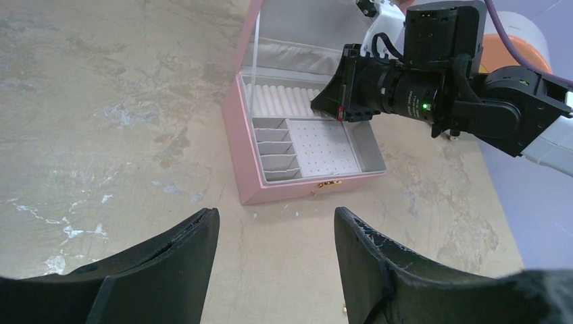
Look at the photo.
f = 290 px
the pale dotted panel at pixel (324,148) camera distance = 442 mm.
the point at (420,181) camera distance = 639 mm.
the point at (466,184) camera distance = 721 mm.
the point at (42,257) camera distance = 300 mm.
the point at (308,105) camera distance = 471 mm.
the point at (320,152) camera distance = 435 mm.
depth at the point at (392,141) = 649 mm.
